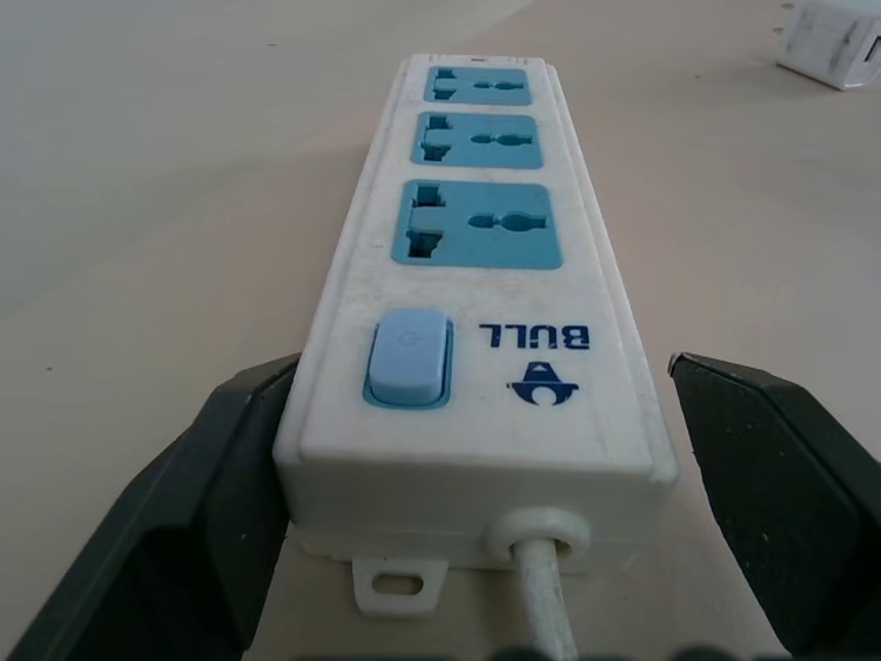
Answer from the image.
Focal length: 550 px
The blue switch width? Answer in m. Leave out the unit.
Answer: 0.011
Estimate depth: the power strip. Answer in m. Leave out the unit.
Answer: 0.075
